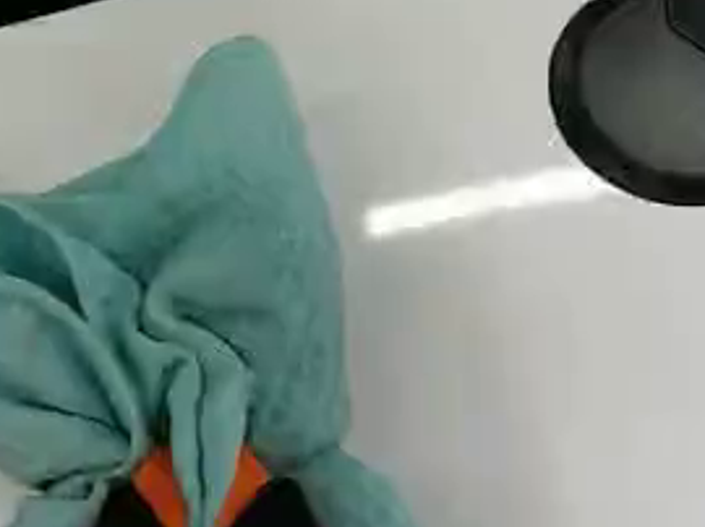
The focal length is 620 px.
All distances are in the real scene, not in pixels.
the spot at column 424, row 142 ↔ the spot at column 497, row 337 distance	7.6cm
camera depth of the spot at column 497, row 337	23.2cm
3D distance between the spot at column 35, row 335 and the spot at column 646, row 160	21.8cm
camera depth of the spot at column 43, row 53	23.9cm
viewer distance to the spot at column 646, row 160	25.9cm
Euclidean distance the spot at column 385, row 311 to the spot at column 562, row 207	7.4cm
